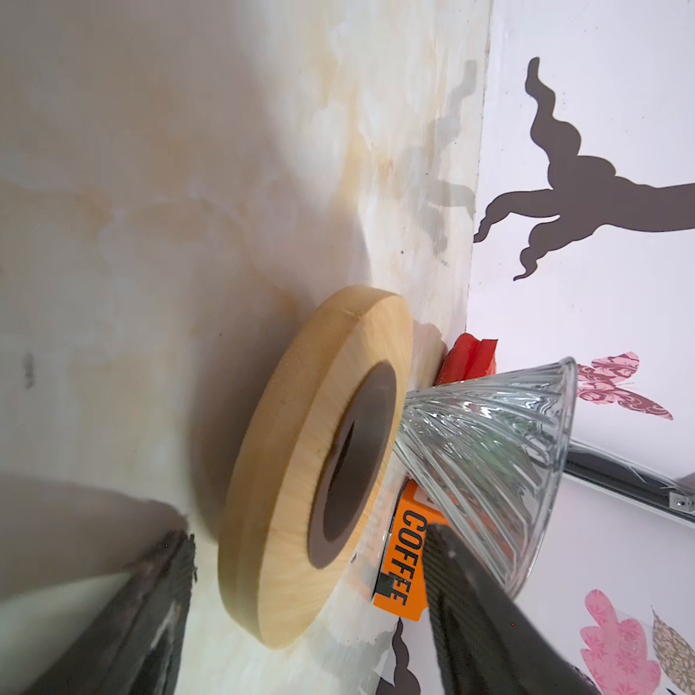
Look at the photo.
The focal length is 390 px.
Suppose the orange pack lettered COFFEE at pixel column 399, row 582 is slid to the left in the camera's view while the gripper stays still. Relative to the gripper, is the orange pack lettered COFFEE at pixel column 399, row 582 moving away from it or toward it? Toward it
If you ran a tape measure from the lens to each object, which of the orange pack lettered COFFEE at pixel column 399, row 582 or the round wooden collar at pixel column 318, row 440 would give the smaller reading? The round wooden collar
